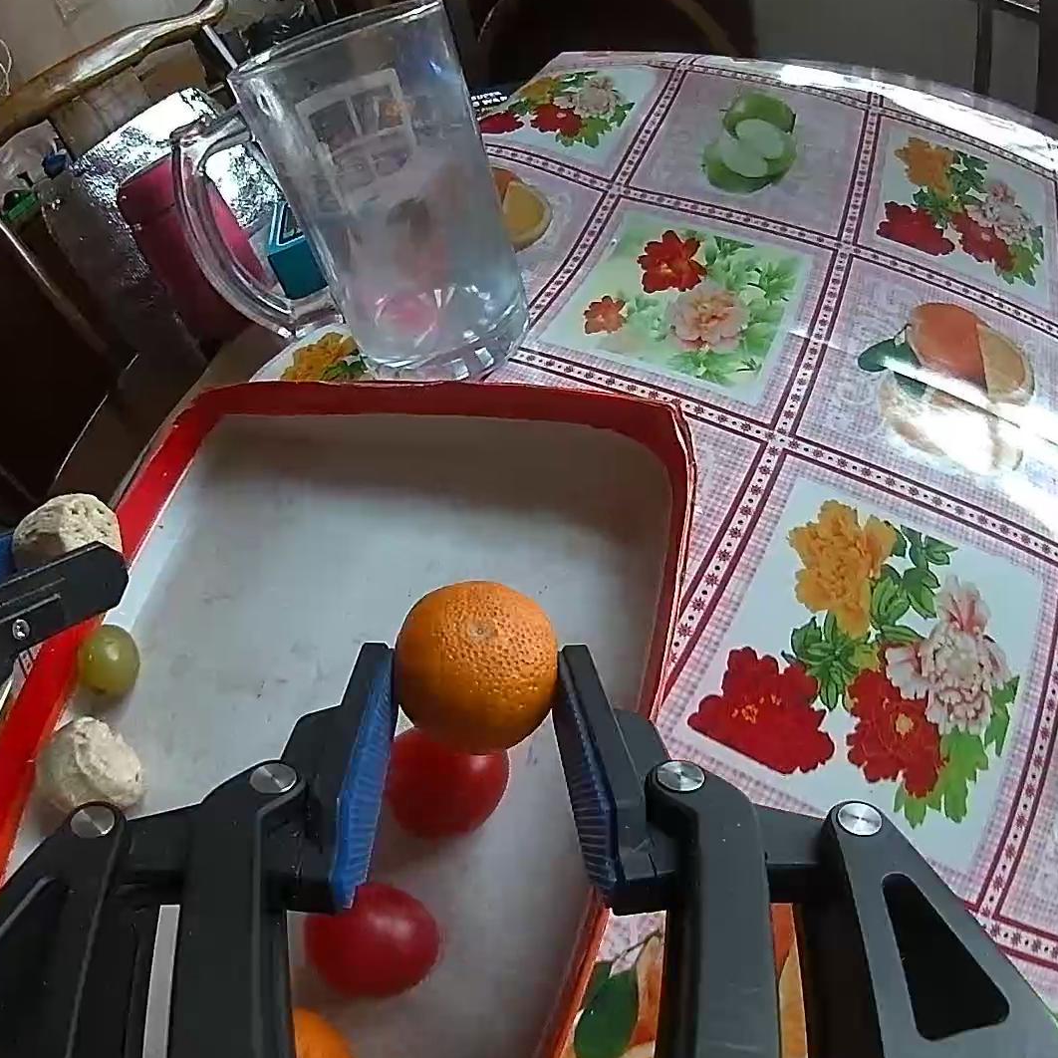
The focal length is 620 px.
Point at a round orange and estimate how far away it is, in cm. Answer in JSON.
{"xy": [473, 652], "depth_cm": 10.8}
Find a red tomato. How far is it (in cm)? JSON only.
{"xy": [380, 948], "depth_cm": 11.3}
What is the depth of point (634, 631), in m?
0.17
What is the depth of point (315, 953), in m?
0.12
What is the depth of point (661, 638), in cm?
14.3
